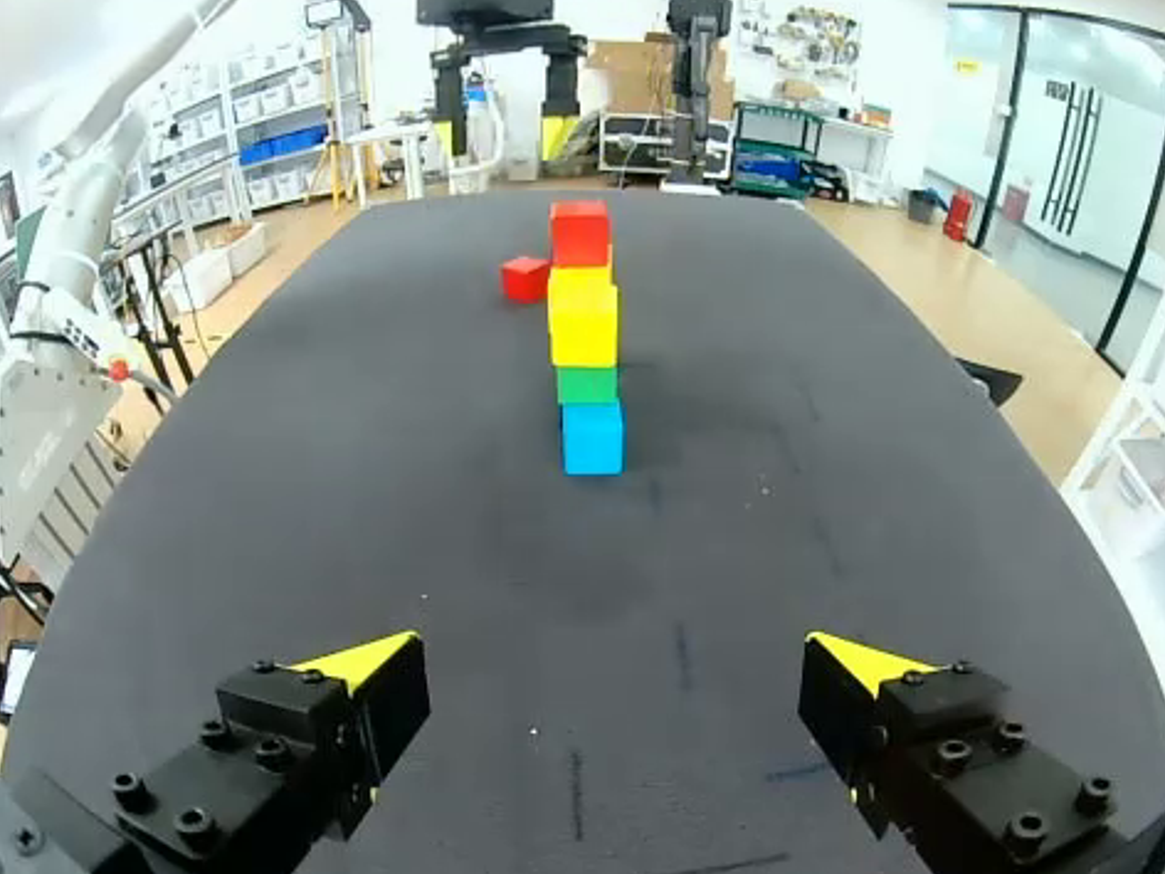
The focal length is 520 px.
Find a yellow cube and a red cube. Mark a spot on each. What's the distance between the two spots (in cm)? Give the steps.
Yellow cube: pixel (581, 314), depth ≈ 23.0 cm
Red cube: pixel (581, 223), depth ≈ 25.0 cm
Offset across the image ≈ 5.6 cm
Depth offset = 25.0 - 23.0 = 2.0 cm
Distance = sqrt(offset across the image^2 + depth offset^2) = sqrt(5.6^2 + 2.0^2) = 5.9 cm
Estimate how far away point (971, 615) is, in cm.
21.4
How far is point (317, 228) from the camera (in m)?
3.002
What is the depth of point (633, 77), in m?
3.063
